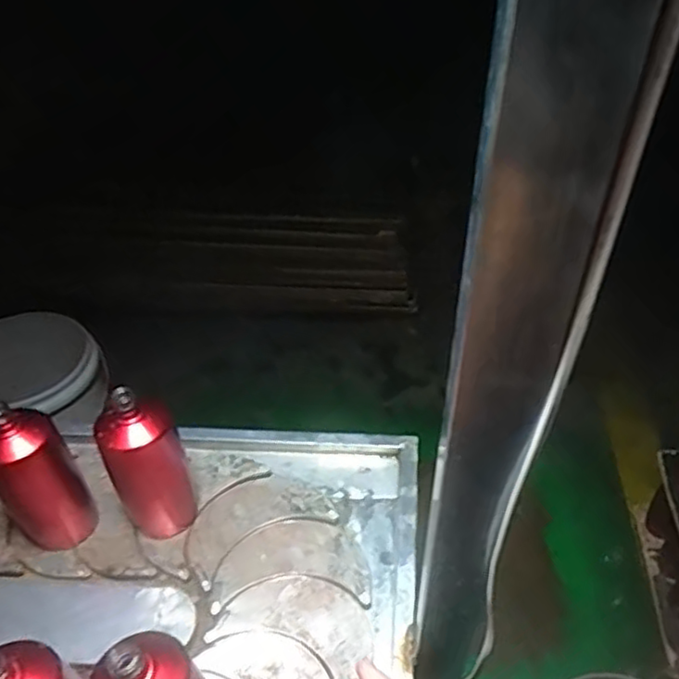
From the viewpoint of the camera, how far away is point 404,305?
79.83 inches

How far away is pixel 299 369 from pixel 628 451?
94.0 centimetres

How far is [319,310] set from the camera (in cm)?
202.5

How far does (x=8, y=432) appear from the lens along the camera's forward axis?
71.4cm

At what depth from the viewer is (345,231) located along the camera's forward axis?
1.883 m

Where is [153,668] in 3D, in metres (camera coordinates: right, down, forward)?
(-0.144, 0.257, 0.527)

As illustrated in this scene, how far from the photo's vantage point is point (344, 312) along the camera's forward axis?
6.671 feet

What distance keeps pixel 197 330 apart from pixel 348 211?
0.543 meters

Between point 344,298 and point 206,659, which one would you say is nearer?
point 206,659

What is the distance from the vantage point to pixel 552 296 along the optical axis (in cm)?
35.0

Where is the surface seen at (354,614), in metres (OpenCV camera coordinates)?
(0.017, 0.309, 0.739)

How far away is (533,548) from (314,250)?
99.0 centimetres

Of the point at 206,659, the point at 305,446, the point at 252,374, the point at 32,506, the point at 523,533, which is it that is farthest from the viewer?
the point at 252,374

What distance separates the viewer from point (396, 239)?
1.876m

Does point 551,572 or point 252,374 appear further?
point 252,374

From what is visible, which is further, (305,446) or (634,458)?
(634,458)

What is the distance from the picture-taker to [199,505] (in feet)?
2.776

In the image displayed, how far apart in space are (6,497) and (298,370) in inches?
48.88

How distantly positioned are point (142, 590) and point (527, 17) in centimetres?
70.9

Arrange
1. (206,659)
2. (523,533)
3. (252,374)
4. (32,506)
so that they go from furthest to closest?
(252,374), (523,533), (32,506), (206,659)

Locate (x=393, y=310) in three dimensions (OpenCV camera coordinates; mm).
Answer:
(166, -84, 2036)

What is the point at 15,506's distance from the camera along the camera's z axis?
0.777 meters

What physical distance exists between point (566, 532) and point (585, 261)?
51.74 inches
